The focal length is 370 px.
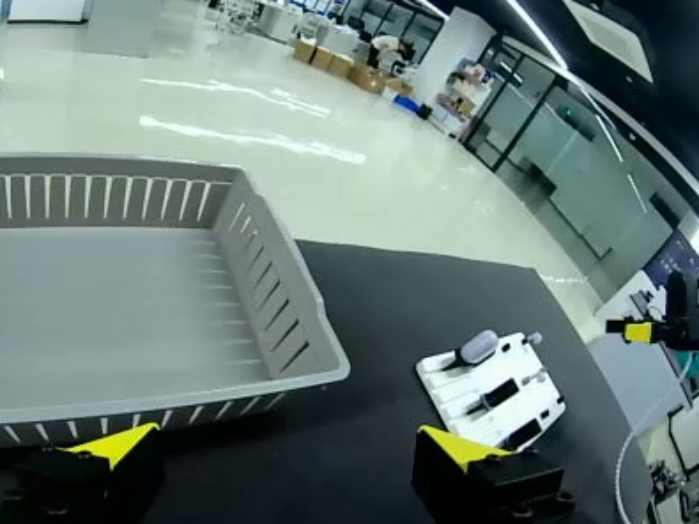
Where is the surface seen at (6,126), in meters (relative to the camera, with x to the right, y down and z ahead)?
(-1.856, -0.835, 1.310)

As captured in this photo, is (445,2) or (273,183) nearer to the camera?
(273,183)

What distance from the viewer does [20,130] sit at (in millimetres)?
1354

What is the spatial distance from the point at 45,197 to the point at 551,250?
478.3 cm

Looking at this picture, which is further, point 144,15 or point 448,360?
point 144,15

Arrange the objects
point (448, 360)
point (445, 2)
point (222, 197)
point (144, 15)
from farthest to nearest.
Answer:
point (445, 2), point (144, 15), point (448, 360), point (222, 197)

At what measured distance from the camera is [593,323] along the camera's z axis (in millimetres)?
3216

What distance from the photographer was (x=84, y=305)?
24.6 centimetres

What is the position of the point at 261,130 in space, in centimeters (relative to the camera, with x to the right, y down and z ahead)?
(-62.4, -97.9, 256.9)

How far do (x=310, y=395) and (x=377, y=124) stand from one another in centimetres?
430.8

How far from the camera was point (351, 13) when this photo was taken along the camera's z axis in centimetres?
593.9

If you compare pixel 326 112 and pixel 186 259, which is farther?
pixel 326 112

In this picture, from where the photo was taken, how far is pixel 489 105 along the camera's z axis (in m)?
5.743

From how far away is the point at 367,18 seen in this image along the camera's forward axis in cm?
595.0

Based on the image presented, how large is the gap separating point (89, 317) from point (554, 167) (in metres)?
5.850

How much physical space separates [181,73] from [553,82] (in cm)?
531.8

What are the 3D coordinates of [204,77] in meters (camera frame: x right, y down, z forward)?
(-1.282, -1.758, 2.980)

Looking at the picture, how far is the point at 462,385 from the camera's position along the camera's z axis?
411mm

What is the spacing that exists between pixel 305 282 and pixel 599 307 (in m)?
4.677

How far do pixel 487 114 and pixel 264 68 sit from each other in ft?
12.436

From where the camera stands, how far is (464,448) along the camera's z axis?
99 mm

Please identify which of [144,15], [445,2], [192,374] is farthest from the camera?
[445,2]

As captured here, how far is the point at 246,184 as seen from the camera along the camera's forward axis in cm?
35.5
